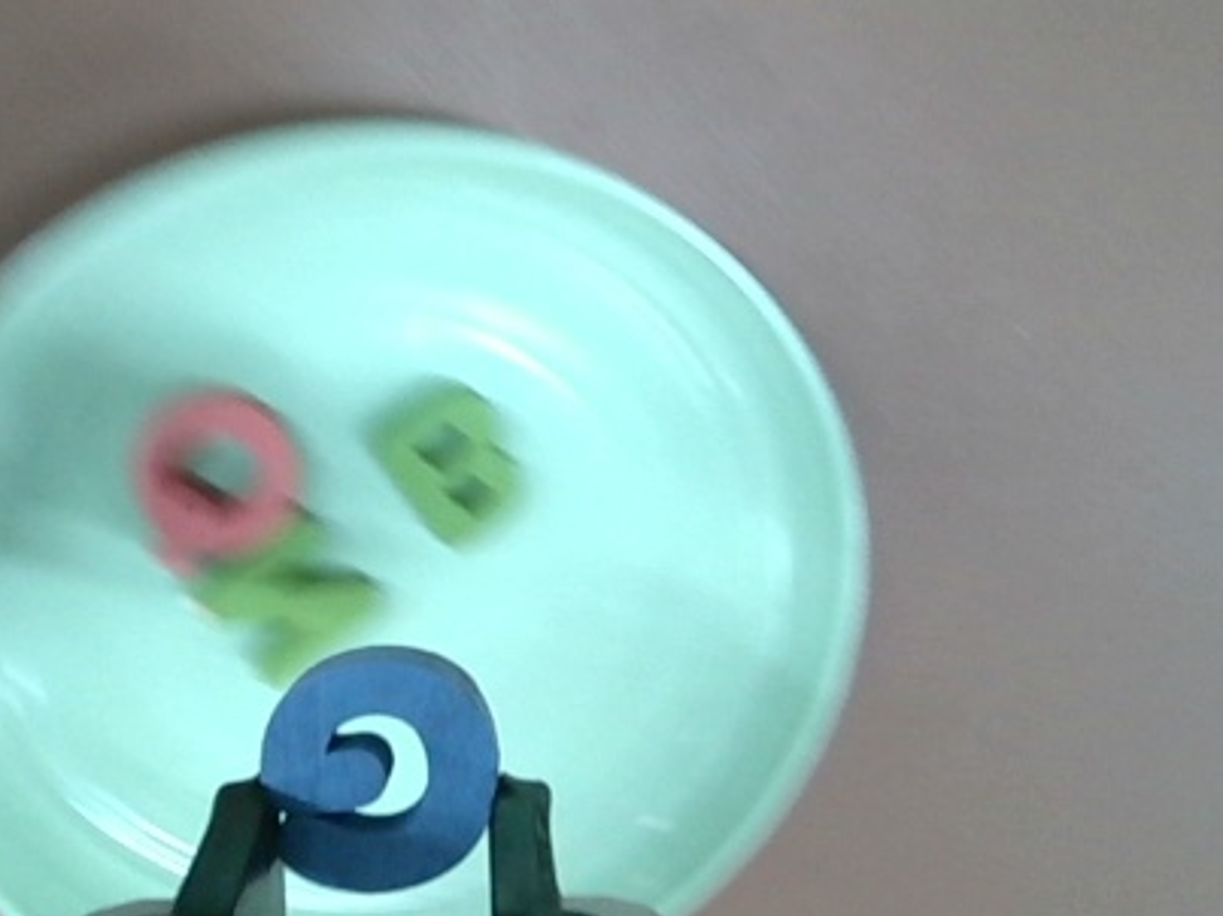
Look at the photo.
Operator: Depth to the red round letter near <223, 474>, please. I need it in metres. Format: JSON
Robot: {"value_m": 0.235}
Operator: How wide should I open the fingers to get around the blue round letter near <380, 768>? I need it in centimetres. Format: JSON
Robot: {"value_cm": 3.0}
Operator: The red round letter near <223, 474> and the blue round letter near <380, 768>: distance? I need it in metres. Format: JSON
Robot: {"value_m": 0.100}
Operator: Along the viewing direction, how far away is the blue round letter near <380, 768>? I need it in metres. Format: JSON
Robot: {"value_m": 0.148}
